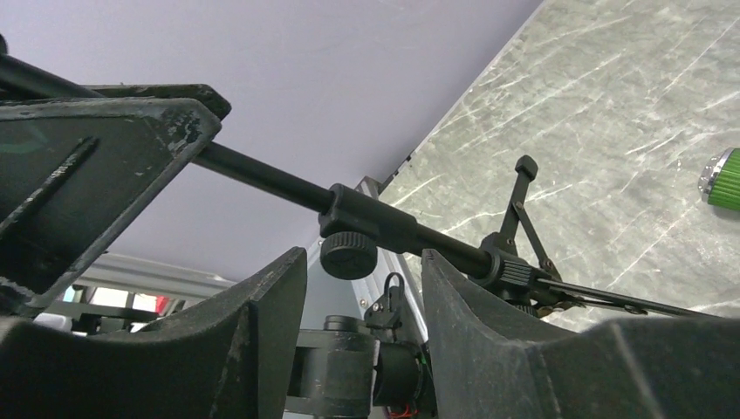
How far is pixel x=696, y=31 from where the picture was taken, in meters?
Approximately 0.305 meters.
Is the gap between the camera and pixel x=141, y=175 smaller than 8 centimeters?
No.
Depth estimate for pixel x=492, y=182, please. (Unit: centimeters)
Approximately 41.5 centimeters.
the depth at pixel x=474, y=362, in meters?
Approximately 0.064 meters.
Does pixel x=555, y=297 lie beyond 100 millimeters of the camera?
Yes.
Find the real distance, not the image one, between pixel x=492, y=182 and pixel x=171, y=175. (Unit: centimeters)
Approximately 35.0 centimeters.
